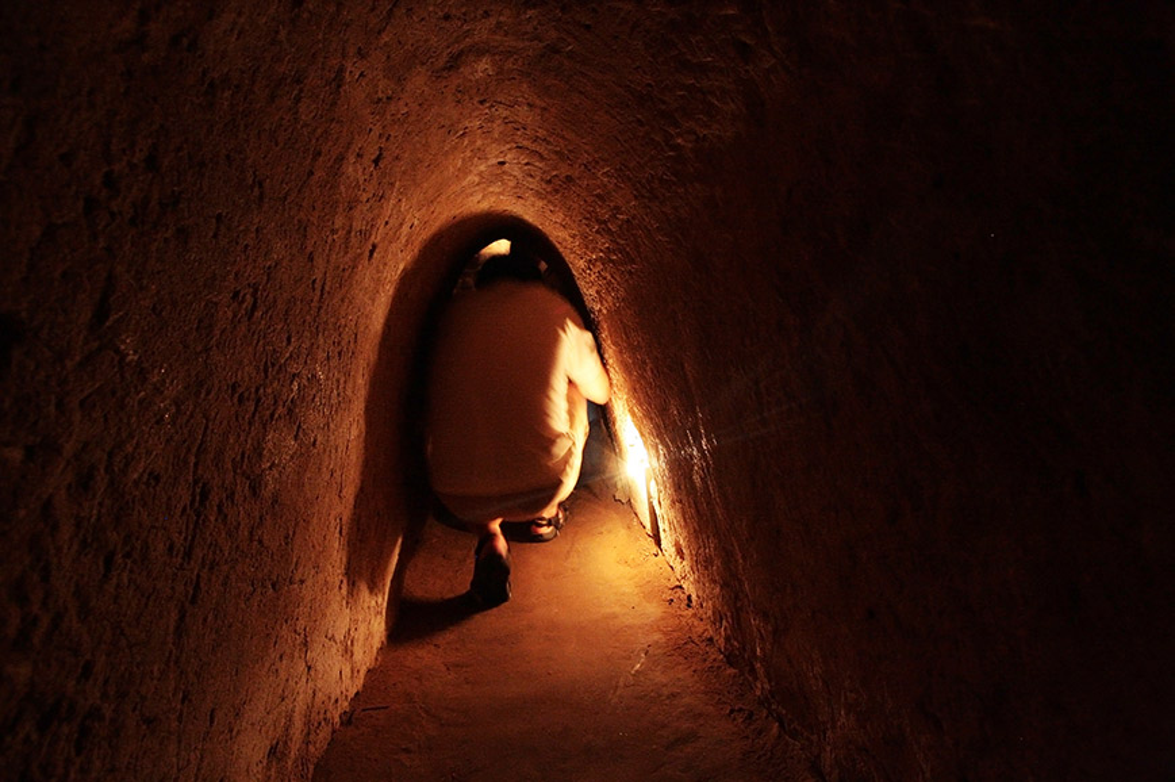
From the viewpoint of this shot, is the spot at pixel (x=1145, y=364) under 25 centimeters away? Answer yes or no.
no
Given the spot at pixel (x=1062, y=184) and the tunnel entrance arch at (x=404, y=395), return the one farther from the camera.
tunnel entrance arch at (x=404, y=395)
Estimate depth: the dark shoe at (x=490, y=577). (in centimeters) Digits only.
174.8
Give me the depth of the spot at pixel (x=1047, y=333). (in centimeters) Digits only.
65.2
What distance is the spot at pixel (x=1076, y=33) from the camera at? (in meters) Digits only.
0.590
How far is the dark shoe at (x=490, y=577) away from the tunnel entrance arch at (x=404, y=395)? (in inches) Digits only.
21.3
